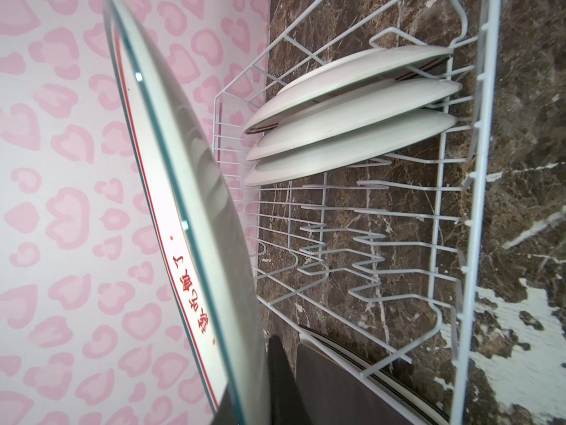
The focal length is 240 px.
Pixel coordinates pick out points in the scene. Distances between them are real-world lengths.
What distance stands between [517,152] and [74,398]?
28.06 inches

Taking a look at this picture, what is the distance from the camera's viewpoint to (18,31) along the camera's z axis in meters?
0.339

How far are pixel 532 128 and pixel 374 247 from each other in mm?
173

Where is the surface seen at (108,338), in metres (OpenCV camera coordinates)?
(-0.341, 0.229, 0.430)

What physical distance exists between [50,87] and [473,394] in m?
0.682

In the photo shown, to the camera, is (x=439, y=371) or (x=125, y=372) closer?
(x=439, y=371)

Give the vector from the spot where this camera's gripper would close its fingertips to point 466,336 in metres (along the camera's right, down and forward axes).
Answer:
(0.112, 0.015, 0.051)

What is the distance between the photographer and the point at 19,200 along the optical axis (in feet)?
1.149

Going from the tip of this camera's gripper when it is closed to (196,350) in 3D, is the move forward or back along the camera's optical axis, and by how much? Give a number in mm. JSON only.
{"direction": "forward", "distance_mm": 57}

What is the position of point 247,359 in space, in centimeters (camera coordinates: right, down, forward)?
(-1.0, 3.6, 6.2)

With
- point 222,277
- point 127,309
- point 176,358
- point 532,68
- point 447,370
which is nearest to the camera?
point 222,277

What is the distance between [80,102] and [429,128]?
1.719ft

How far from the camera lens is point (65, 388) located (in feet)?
1.298

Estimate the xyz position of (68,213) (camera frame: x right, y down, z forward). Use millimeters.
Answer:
(-383, 1, 387)

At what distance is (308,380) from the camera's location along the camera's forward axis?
35.1 cm

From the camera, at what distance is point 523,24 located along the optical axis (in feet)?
0.718

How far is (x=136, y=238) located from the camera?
449 mm

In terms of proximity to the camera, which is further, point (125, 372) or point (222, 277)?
point (125, 372)

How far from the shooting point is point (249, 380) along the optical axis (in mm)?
62

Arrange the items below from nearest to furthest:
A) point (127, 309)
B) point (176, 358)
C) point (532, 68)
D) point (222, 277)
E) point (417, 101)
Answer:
point (222, 277) → point (417, 101) → point (532, 68) → point (127, 309) → point (176, 358)

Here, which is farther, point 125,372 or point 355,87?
point 125,372

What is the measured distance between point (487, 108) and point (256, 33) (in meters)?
0.582

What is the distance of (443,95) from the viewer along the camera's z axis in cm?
17.2

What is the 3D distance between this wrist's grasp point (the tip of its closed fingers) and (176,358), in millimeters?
531

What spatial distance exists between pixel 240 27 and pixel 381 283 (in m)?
0.584

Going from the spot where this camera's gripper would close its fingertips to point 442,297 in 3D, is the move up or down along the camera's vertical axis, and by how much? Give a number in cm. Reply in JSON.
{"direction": "down", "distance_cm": 3.0}

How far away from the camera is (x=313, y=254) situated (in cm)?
39.6
